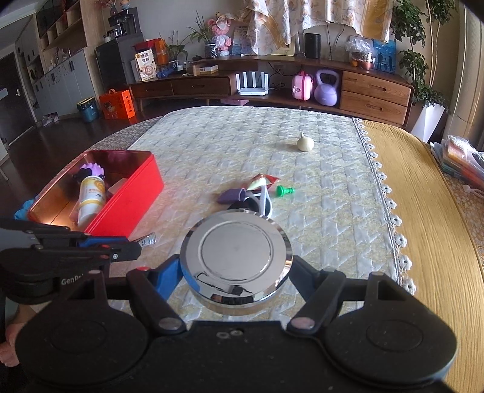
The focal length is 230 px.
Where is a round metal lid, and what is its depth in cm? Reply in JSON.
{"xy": [236, 255], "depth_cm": 11.1}
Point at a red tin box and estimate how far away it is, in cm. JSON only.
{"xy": [125, 209], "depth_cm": 26.9}
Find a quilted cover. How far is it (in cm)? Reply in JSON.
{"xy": [338, 223], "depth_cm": 27.1}
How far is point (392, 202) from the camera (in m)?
0.287
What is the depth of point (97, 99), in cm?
221.5
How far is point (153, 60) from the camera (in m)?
1.832
